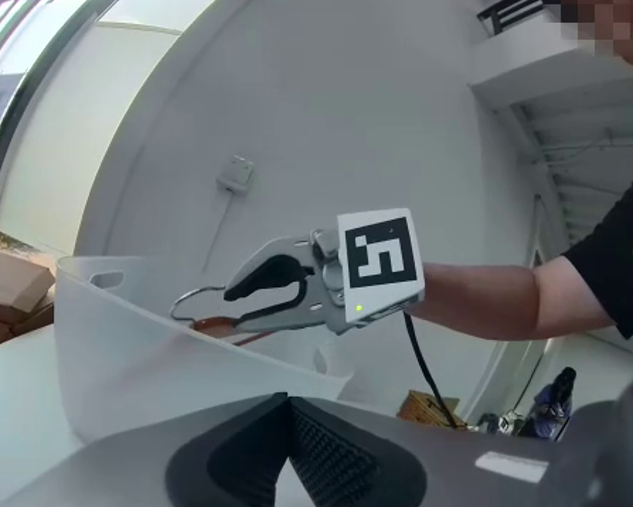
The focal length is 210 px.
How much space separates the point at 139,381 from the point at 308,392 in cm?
17.5

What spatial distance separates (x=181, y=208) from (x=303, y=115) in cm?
48.3

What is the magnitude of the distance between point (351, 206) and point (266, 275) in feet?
1.854

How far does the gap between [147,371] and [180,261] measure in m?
0.460

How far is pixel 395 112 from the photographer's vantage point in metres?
0.805

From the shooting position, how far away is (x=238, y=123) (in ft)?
1.919

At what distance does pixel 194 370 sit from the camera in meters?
0.156

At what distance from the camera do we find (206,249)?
0.565m

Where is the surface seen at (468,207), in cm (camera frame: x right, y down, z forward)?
(76.4, -25.3, 99.9)

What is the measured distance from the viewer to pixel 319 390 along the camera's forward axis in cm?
19.0

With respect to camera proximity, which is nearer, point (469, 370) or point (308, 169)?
point (308, 169)

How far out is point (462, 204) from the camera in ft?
3.214

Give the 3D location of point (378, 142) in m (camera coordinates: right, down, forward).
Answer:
(0.236, -0.418, 0.777)

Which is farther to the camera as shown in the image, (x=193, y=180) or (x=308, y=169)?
(x=308, y=169)

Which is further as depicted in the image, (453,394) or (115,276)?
(453,394)

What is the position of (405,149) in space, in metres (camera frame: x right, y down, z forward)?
(0.359, -0.422, 0.825)

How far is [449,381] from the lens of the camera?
1061 mm

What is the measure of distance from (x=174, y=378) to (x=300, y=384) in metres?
0.125

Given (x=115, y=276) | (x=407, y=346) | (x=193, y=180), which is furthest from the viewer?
(x=407, y=346)

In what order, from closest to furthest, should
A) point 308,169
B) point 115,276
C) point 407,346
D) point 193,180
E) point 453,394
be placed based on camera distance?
point 115,276 < point 193,180 < point 308,169 < point 407,346 < point 453,394

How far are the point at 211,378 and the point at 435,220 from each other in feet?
3.278

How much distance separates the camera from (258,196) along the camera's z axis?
621mm

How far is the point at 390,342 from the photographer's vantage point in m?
0.821
